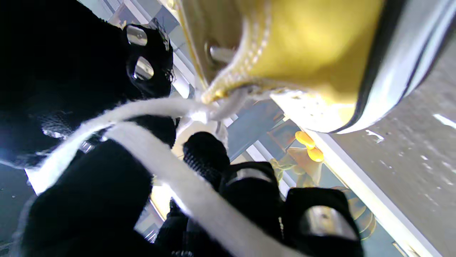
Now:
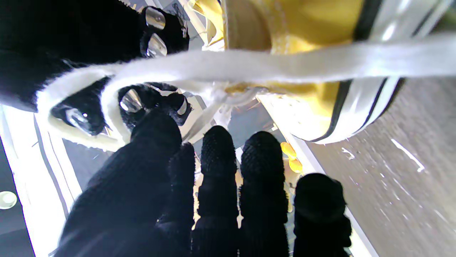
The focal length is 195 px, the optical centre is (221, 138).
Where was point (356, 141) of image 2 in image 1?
[385, 121]
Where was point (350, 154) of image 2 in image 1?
[377, 136]
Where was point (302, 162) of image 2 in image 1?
[322, 150]
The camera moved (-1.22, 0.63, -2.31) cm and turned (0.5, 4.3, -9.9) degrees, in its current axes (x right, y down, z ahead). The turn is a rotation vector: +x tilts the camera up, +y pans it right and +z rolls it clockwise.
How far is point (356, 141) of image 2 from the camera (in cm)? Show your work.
Match in image 1: (385, 121)
Lens distortion: small
Corrected for the turn = (385, 121) rotated by (-0.5, -4.3, 9.9) degrees = (362, 149)
Shift in y = 149 − 141 = 8 px, too small to triangulate
Depth ≈ 17.6 cm
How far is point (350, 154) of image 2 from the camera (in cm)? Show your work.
Match in image 1: (377, 136)
Lens distortion: small
Corrected for the turn = (377, 136) rotated by (-0.5, -4.3, 9.9) degrees = (352, 162)
Shift in y = 162 − 154 = 8 px, too small to triangulate
Depth ≈ 21.2 cm
